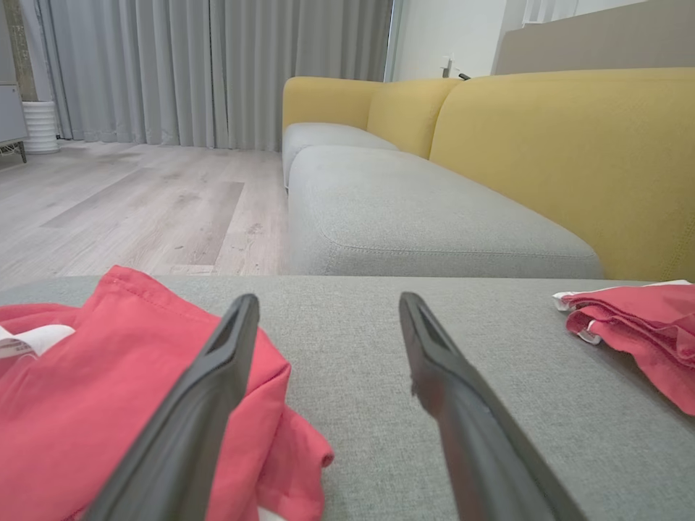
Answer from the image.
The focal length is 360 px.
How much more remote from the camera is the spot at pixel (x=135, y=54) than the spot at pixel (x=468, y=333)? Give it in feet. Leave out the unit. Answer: 8.5
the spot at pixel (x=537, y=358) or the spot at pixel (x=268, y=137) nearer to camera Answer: spot at pixel (x=537, y=358)
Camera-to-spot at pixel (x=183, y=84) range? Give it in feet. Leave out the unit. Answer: 10.0
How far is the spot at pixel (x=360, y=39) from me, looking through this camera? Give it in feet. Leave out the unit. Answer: 10.4
